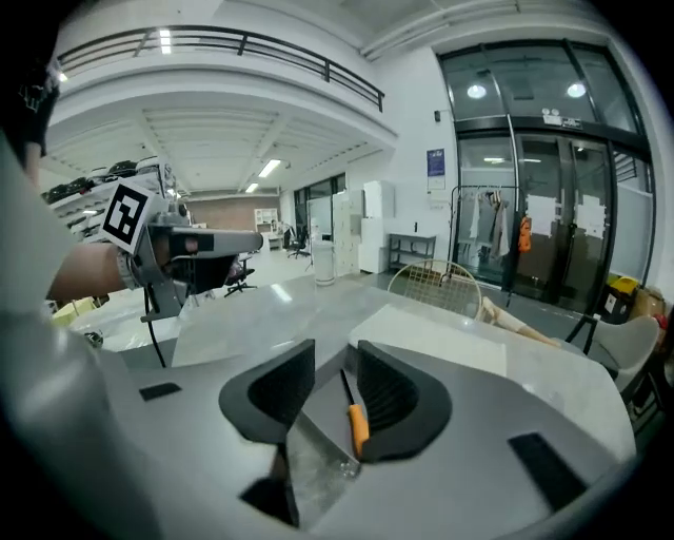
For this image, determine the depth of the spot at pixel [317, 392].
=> Roughly 21.7 cm from the viewpoint.
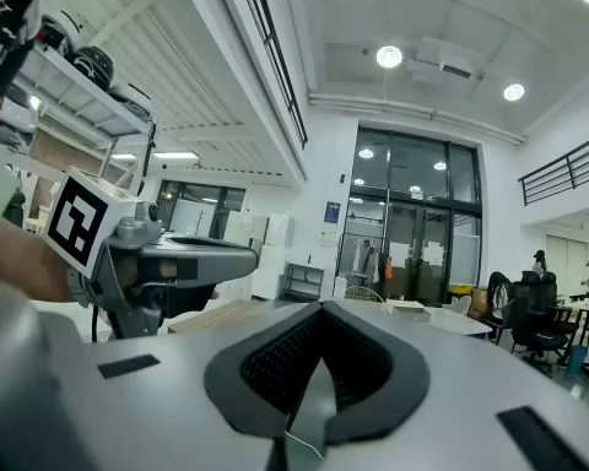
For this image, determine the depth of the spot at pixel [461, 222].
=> Roughly 342.2 cm from the viewpoint.
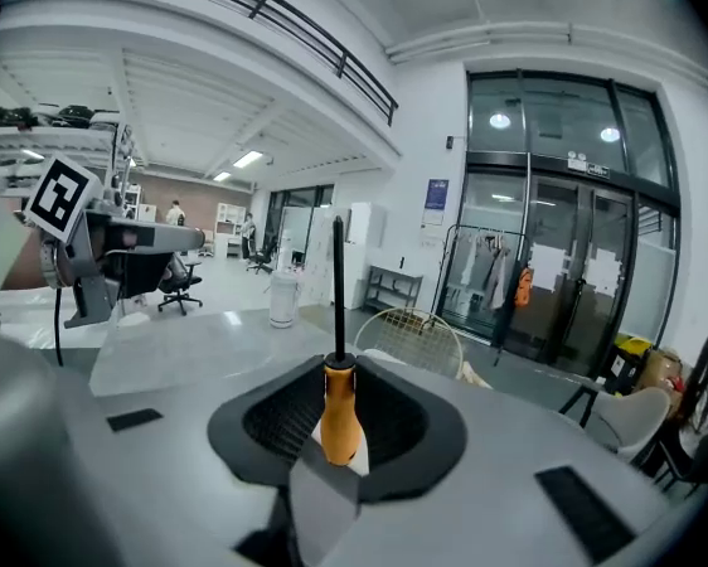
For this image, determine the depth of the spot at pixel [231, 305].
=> Roughly 269.9 cm from the viewpoint.
